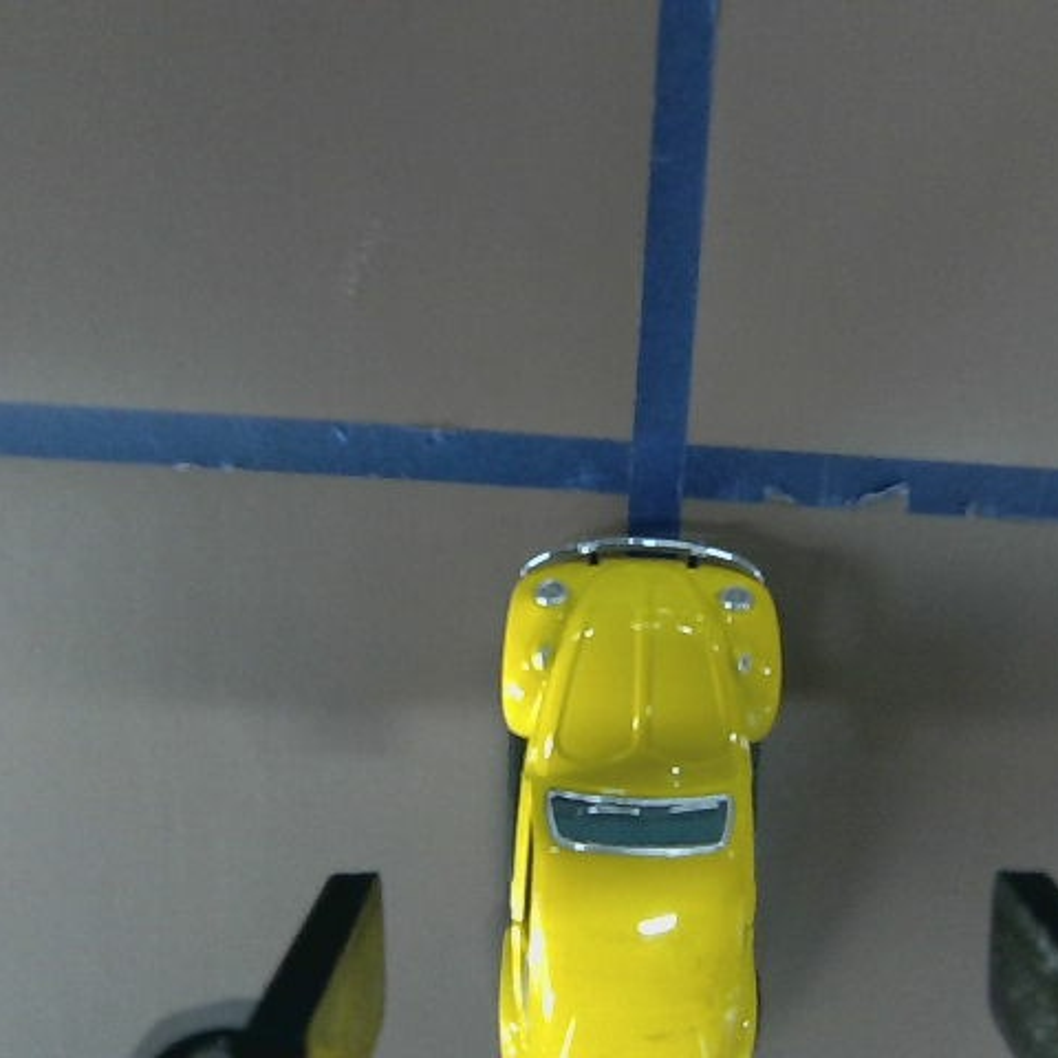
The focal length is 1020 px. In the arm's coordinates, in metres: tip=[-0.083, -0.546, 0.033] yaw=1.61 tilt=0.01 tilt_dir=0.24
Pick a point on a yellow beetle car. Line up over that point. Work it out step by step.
Yellow beetle car: pixel (642, 880)
Going straight down, the gripper lands at: (680, 899)
Error right in the picture ≈ -0.006 m
Error up in the picture ≈ 0.004 m
Picture right, in the arm's axes = (cos(yaw), sin(yaw)) = (cos(1.61), sin(1.61)) = (-0.039, 0.999)
Picture up, in the arm's axes = (-sin(yaw), cos(yaw)) = (-0.999, -0.039)
Move = error right · picture right + error up · picture up = -0.006 · (-0.039, 0.999) + 0.004 · (-0.999, -0.039) = (-0.004, -0.006) m
Goal = tip + move = (-0.083, -0.546) + (-0.004, -0.006) = (-0.087, -0.552) m
Length of the move = √((-0.004)² + (-0.006)²) = 0.007 m
Lined up before the move (within 0.02 m)? 0.007 < 0.02, so yes
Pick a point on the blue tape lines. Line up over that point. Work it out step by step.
Blue tape lines: pixel (675, 243)
Going straight down, the gripper lands at: (680, 899)
Error right in the picture ≈ 0.002 m
Error up in the picture ≈ 0.105 m
Picture right, in the arm's axes = (cos(yaw), sin(yaw)) = (cos(1.61), sin(1.61)) = (-0.039, 0.999)
Picture up, in the arm's axes = (-sin(yaw), cos(yaw)) = (-0.999, -0.039)
Move = error right · picture right + error up · picture up = 0.002 · (-0.039, 0.999) + 0.105 · (-0.999, -0.039) = (-0.105, -0.002) m
Goal = tip + move = (-0.083, -0.546) + (-0.105, -0.002) = (-0.188, -0.548) m
Length of the move = √((-0.105)² + (-0.002)²) = 0.105 m
Lined up before the move (within 0.02 m)? 0.105 ≥ 0.02, so no
